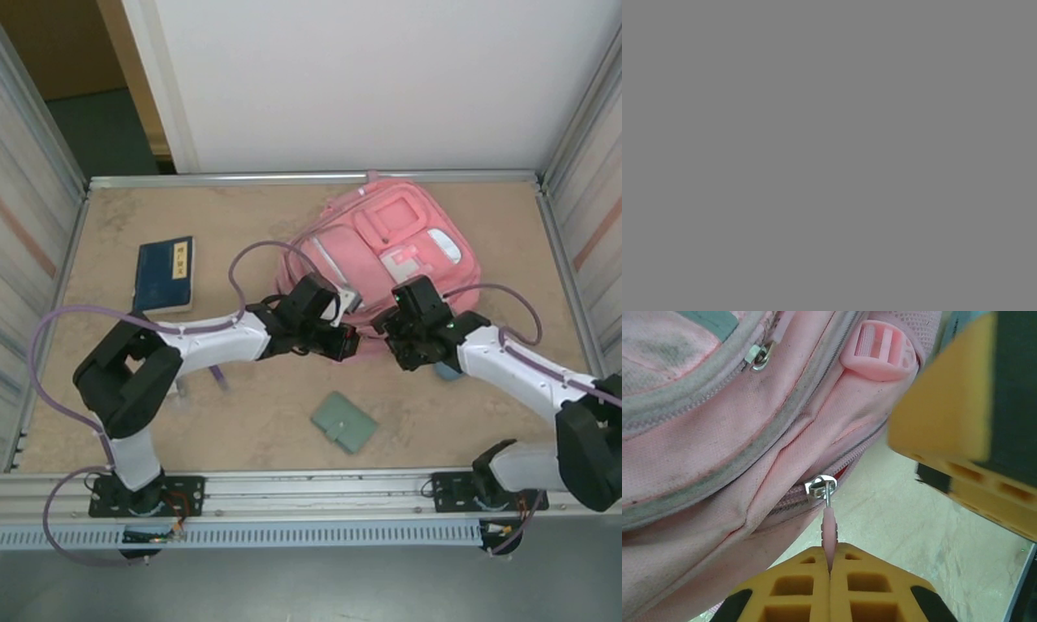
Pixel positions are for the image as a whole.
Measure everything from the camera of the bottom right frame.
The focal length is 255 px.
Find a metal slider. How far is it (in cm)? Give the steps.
Location: (821, 486)
Opposite edges: (815, 499), (824, 475)
Size in pixels = sqrt((824 - 815)^2 + (499 - 475)^2) = 26 px
Real size ≈ 1.3 cm
Depth = focal length * real size / size in pixels = 255 * 1.3 / 26 = 12.8 cm
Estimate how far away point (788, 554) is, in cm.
15.2
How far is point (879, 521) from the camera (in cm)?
19.0
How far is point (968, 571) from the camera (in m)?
0.23
